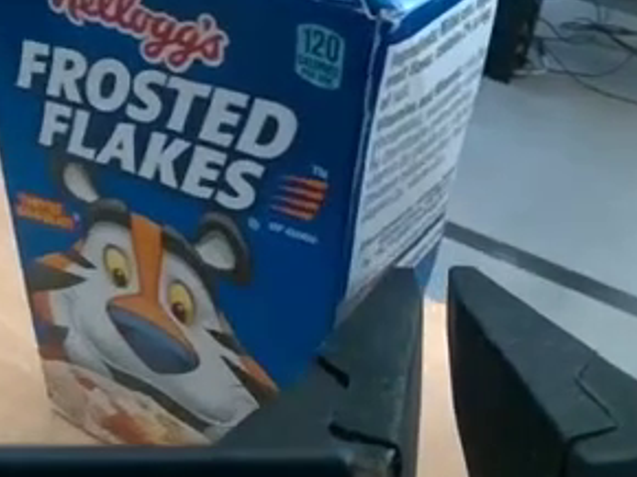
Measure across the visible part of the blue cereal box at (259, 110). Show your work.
Actual size ~ 8.2 cm
Edge pixels: (4, 159), (479, 69)
Apparent size = sqrt((479 - 4)**2 + (159 - 69)**2) = 483 px
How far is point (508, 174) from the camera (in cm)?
215.2
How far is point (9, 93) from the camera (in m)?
0.115
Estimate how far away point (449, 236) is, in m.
1.865
